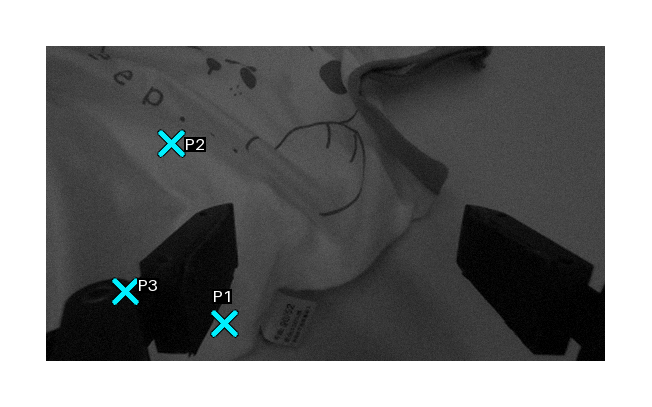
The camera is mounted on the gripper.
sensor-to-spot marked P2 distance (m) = 0.14
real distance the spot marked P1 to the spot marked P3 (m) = 0.05
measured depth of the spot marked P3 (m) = 0.06
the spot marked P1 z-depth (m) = 0.10
